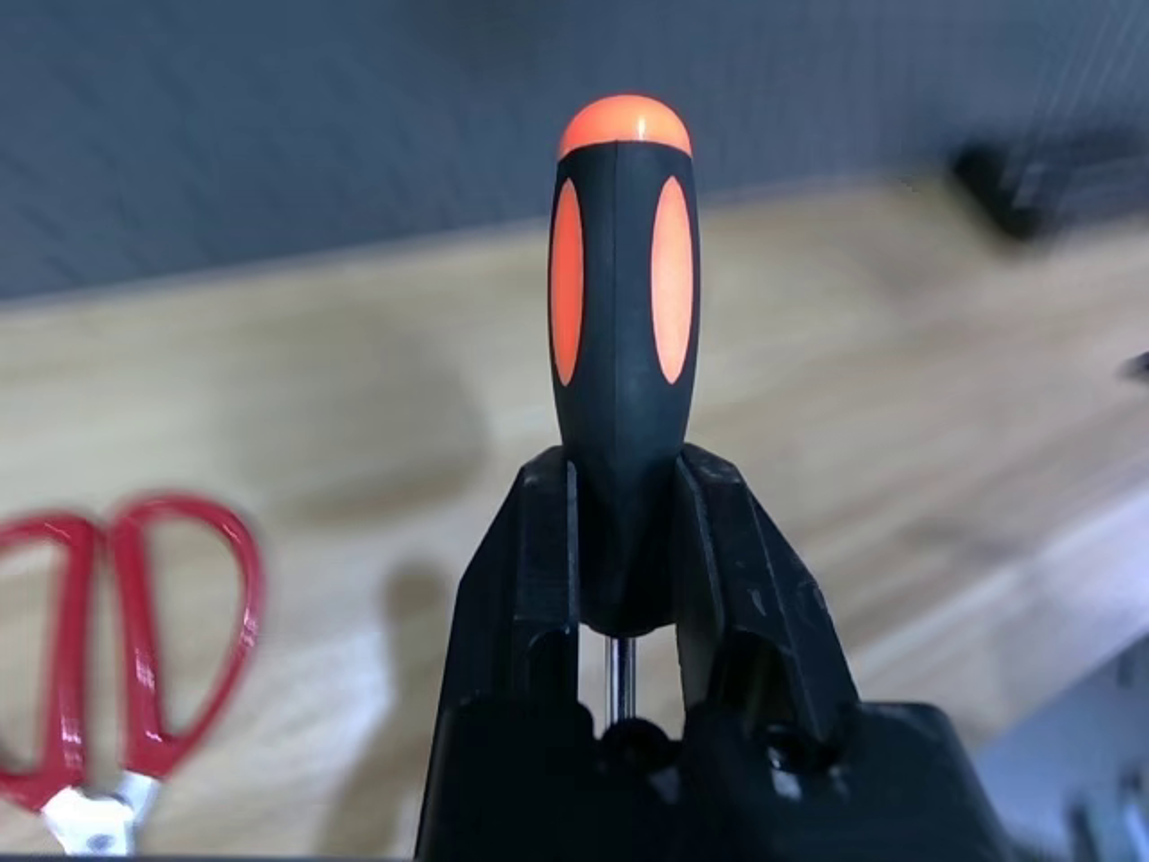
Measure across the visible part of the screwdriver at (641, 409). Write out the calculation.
Physical size ~ 2.1 cm
Opposite edges: (559, 409), (688, 409)
Size in the image = 688 - 559 = 129 px
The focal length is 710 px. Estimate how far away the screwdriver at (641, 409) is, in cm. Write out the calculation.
Distance from the camera = focal length * physical size / size in the image = 710 * 2.1 / 129 = 11.6 cm
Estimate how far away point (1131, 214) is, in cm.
48.2
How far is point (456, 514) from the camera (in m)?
0.27
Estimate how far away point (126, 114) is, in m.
0.21
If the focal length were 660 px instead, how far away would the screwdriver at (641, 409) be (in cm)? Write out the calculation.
Distance from the camera = focal length * physical size / size in the image = 660 * 2.1 / 129 = 10.7 cm
